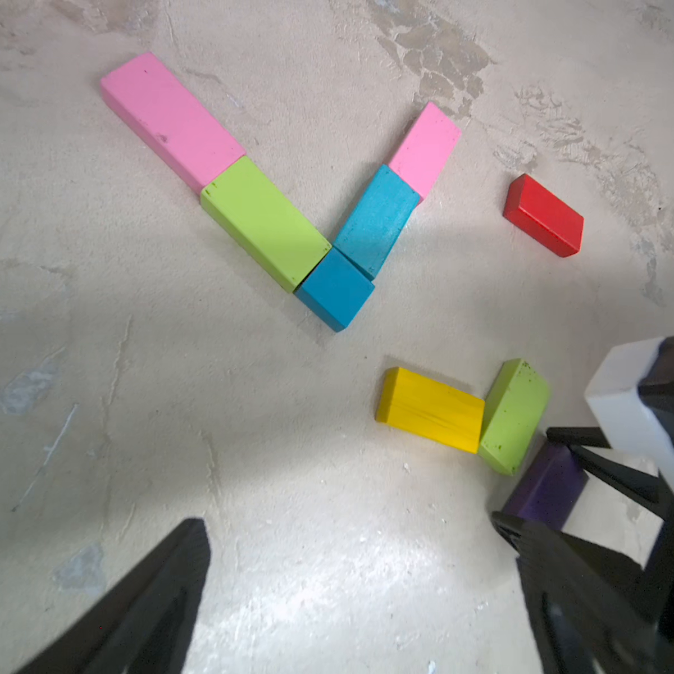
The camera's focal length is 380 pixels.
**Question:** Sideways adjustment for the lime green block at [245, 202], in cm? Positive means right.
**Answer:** -5.9

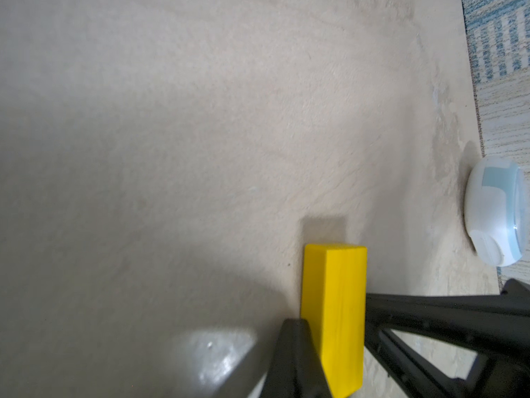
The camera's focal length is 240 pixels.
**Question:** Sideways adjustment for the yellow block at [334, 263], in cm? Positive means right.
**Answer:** 1.4

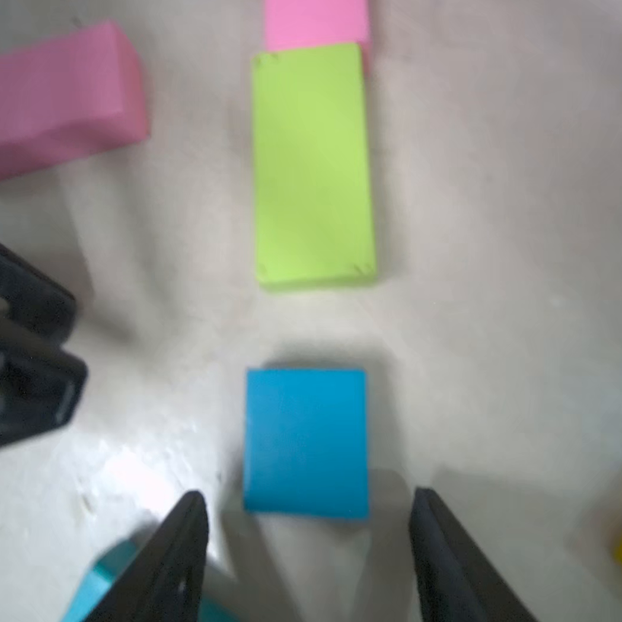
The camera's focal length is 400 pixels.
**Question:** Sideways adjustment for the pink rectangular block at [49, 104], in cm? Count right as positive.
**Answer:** -7.8

